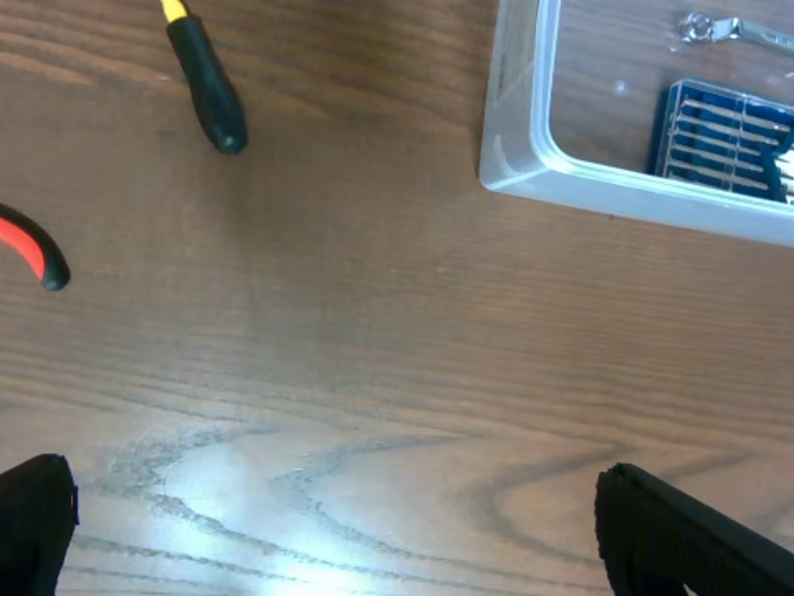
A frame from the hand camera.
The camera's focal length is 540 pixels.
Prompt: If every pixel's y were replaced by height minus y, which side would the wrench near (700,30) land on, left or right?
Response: right

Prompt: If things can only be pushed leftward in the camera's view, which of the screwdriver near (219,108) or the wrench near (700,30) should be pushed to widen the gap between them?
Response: the screwdriver

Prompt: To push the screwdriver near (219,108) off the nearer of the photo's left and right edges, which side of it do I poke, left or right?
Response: right

